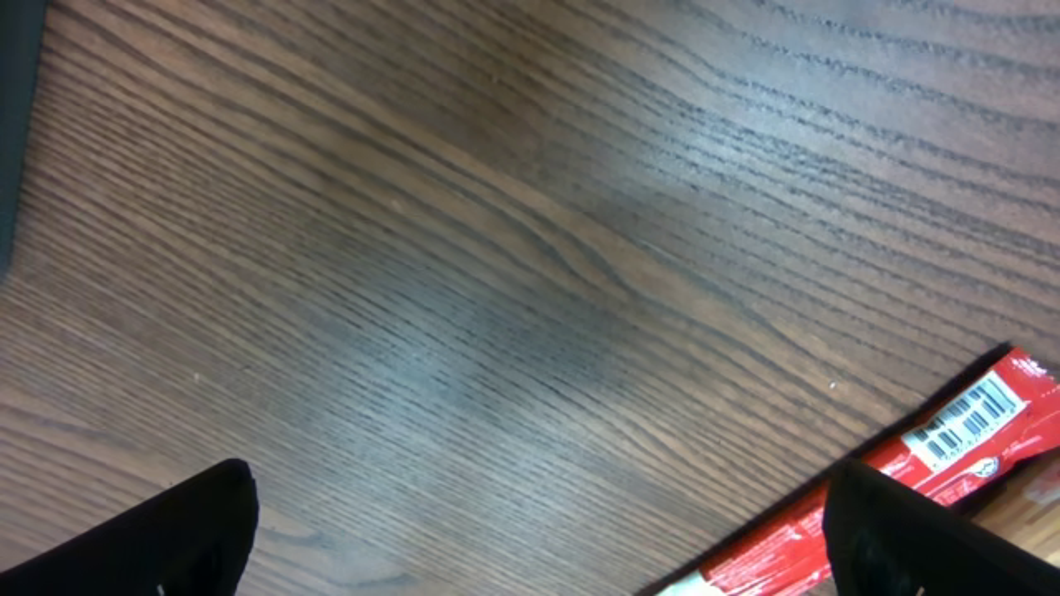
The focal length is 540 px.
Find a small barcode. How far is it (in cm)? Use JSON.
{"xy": [984, 408], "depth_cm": 16.3}
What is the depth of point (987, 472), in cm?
16.7
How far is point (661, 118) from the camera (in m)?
0.149
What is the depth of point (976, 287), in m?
0.158
